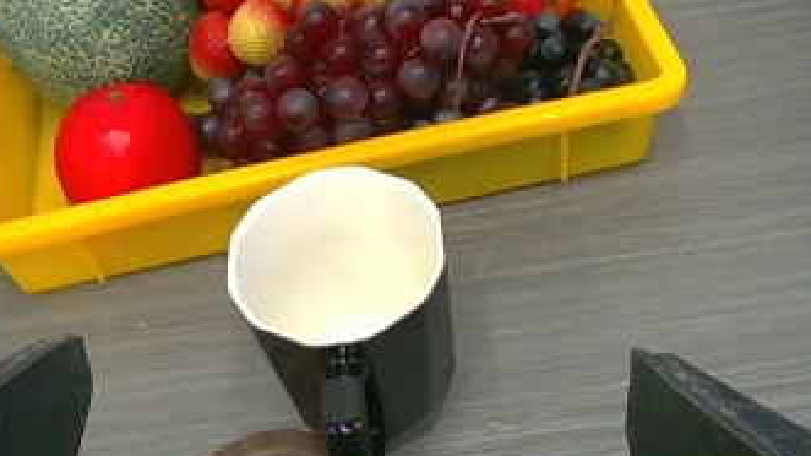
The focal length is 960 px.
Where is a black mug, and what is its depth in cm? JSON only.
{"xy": [341, 290], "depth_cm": 37.9}
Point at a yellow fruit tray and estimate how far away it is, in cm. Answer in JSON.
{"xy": [586, 121], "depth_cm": 46.6}
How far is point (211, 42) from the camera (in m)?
0.539
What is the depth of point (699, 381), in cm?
12.5
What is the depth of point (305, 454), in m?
0.426
